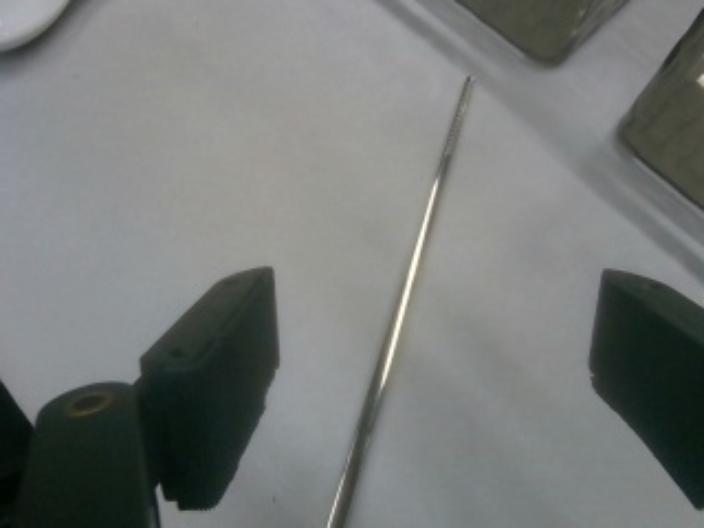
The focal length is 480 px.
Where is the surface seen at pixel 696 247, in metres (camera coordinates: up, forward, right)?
(0.006, 0.173, 0.133)

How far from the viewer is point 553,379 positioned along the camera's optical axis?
163 mm

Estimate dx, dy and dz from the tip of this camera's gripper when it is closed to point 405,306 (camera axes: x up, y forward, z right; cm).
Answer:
(-0.9, 6.4, 0.2)

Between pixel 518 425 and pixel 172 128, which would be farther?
pixel 172 128

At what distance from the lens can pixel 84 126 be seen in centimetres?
20.8

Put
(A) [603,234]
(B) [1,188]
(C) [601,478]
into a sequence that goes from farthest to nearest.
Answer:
(B) [1,188]
(A) [603,234]
(C) [601,478]

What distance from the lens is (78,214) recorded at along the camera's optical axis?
195 millimetres

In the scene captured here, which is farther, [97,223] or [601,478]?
[97,223]

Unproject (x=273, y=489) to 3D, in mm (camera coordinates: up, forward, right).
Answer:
(-74, 159, -25)

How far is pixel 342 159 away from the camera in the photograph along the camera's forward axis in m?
0.20

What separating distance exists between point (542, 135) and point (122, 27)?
19.3 centimetres

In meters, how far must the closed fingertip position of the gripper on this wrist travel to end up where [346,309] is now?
0.07

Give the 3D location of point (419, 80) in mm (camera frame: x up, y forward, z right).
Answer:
(80, 205, 29)

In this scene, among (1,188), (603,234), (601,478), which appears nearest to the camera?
(601,478)

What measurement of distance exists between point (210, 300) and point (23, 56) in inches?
8.12

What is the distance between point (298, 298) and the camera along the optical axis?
0.18 metres

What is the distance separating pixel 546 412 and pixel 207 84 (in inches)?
7.45

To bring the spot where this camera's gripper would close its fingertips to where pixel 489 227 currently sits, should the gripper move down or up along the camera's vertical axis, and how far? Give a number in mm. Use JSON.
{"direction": "up", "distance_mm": 21}

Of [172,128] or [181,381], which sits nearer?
[181,381]

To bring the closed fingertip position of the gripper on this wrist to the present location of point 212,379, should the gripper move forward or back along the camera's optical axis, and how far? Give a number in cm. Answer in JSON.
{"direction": "back", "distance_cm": 4.1}

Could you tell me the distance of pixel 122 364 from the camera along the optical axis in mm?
175

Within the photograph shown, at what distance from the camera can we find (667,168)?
0.574 ft

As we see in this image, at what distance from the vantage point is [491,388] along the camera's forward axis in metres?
0.16

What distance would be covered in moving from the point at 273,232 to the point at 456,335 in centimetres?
7.9

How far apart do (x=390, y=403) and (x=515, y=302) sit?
2.31 inches

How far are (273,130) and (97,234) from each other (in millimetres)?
79

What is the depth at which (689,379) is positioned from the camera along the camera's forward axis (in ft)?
0.22
